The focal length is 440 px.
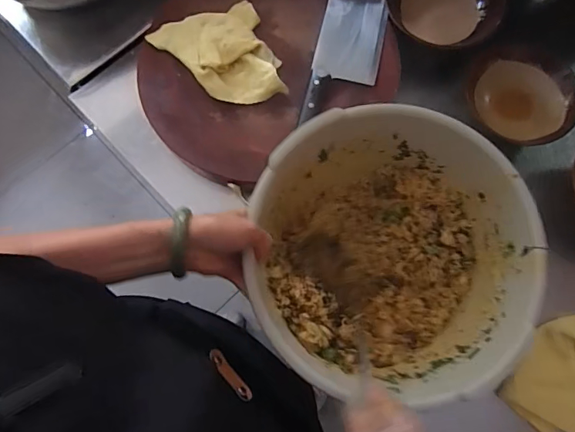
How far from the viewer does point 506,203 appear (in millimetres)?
489

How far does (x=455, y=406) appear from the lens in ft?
1.885

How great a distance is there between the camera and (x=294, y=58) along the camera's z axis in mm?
681

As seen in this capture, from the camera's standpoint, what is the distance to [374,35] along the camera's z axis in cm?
67.7

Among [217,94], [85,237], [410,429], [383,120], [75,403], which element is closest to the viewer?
[75,403]

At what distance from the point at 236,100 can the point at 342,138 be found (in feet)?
0.693

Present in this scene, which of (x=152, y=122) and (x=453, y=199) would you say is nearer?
(x=453, y=199)

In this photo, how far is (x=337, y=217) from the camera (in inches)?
22.58

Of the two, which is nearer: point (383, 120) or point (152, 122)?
point (383, 120)

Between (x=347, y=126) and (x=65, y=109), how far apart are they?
1.757m

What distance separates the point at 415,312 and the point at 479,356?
10.4 cm

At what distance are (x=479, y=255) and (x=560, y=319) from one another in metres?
0.133

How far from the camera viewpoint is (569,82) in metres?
0.591

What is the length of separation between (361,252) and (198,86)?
35.1 cm

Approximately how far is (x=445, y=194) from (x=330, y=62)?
0.267 meters

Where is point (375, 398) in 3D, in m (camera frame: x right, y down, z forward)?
(0.078, 0.159, 0.379)

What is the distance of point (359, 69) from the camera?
651 mm

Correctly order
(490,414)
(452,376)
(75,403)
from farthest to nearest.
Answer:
(490,414) > (452,376) > (75,403)

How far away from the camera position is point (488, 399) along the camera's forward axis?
56.2cm

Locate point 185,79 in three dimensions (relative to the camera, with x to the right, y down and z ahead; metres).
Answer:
(-0.154, -0.210, 0.682)

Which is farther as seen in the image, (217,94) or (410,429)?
(217,94)

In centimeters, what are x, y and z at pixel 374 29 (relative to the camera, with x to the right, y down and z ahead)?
(14.0, -29.5, 67.9)

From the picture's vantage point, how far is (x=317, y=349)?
1.605ft
